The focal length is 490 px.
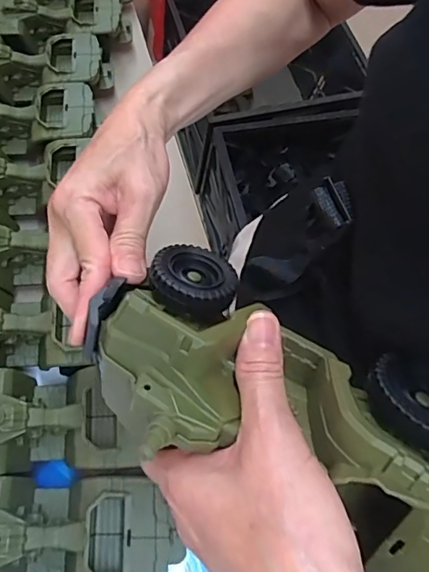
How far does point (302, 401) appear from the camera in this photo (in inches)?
9.89

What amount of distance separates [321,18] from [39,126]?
1.014 ft

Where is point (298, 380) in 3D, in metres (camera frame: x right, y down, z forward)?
(0.038, 0.042, 0.258)

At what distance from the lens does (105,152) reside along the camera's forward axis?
0.261 metres

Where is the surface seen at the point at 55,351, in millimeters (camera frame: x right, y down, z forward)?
(-141, 53, 432)

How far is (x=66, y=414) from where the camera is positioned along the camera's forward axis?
0.423 meters

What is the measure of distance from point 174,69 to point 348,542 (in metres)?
0.256

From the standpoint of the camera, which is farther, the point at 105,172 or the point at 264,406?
the point at 105,172

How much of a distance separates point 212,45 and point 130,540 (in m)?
0.362

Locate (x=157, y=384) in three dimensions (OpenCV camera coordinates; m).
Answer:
(-0.027, 0.042, 0.232)

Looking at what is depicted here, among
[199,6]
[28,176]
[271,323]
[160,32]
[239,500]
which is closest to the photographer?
[239,500]

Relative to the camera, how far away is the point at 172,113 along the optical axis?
0.979ft

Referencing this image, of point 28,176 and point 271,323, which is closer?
point 271,323

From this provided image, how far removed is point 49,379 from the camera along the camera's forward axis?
46.3cm

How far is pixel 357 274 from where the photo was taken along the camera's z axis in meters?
0.259

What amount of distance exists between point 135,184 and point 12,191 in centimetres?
29.4

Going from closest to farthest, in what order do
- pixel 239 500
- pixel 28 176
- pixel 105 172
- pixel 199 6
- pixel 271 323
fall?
pixel 239 500, pixel 271 323, pixel 105 172, pixel 28 176, pixel 199 6

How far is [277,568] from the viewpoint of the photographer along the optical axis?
19.4cm

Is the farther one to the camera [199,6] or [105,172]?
[199,6]

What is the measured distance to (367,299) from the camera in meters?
0.256

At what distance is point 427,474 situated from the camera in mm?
201

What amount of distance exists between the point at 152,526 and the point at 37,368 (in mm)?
165

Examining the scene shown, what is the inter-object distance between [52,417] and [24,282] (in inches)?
5.58
